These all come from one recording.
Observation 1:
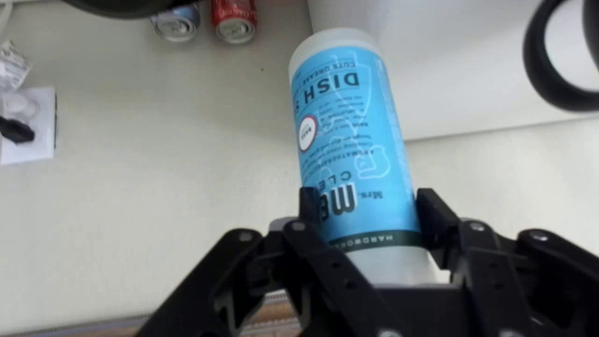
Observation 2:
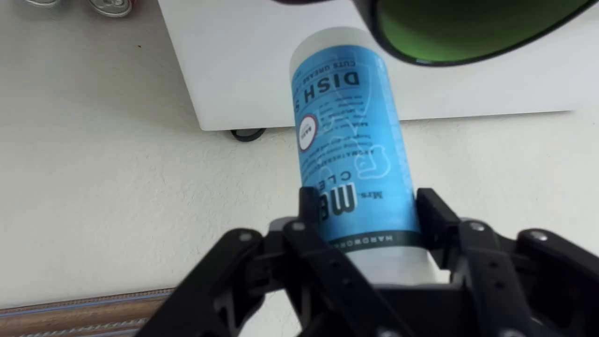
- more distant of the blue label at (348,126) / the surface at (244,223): the surface at (244,223)
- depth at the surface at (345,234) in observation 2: 5.7in
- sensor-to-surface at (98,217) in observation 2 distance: 14.8in
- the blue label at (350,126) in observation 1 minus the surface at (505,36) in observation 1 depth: -3.9in
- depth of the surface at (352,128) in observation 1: 6.4in
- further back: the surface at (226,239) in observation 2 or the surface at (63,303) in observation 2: the surface at (63,303) in observation 2
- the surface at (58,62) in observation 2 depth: 17.2in
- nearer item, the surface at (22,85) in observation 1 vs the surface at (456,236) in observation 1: the surface at (456,236) in observation 1
